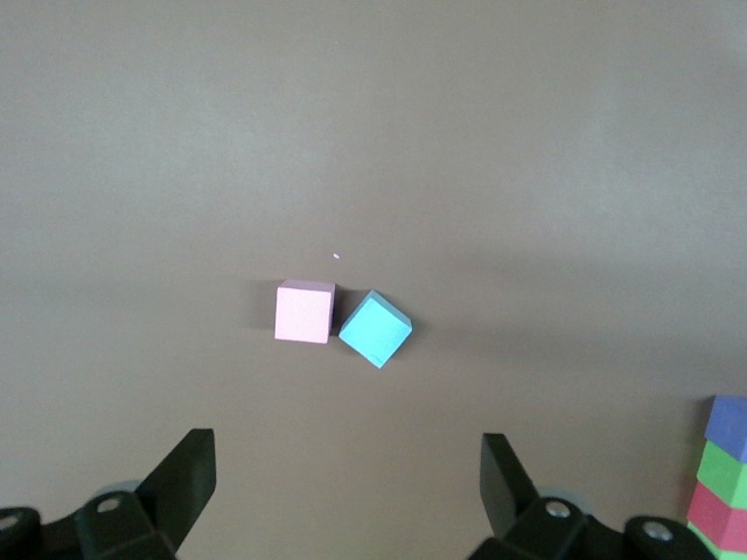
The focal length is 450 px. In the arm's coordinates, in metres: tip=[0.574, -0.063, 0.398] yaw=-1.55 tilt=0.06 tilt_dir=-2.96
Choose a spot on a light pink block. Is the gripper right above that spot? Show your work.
Light pink block: at (305, 302)
Where the gripper would land: (366, 288)
Gap right in the picture ≈ -0.069 m
Gap up in the picture ≈ -0.009 m
Picture right, in the arm's axes = (cos(yaw), sin(yaw)) = (cos(-1.55), sin(-1.55)) = (0.021, -1.000)
Picture up, in the arm's axes = (-sin(yaw), cos(yaw)) = (1.000, 0.021)
Move = gap right × picture right + gap up × picture up = -0.069 × (0.021, -1.000) + (-0.009) × (1.000, 0.021) = (-0.010, 0.069) m
Target = tip + move = (0.574, -0.063) + (-0.010, 0.069) = (0.564, 0.006) m
Length of the move = √((-0.010)² + 0.069²) = 0.070 m
Lined up (within 0.02 m)? 0.070 ≥ 0.02, so no
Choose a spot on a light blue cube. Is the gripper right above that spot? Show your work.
Light blue cube: at (377, 327)
Where the gripper would land: (366, 288)
Gap right in the picture ≈ 0.013 m
Gap up in the picture ≈ -0.037 m
Picture right, in the arm's axes = (cos(yaw), sin(yaw)) = (cos(-1.55), sin(-1.55)) = (0.021, -1.000)
Picture up, in the arm's axes = (-sin(yaw), cos(yaw)) = (1.000, 0.021)
Move = gap right × picture right + gap up × picture up = 0.013 × (0.021, -1.000) + (-0.037) × (1.000, 0.021) = (-0.037, -0.014) m
Target = tip + move = (0.574, -0.063) + (-0.037, -0.014) = (0.537, -0.077) m
Length of the move = √((-0.037)² + (-0.014)²) = 0.040 m
Lined up (within 0.02 m)? 0.040 ≥ 0.02, so no
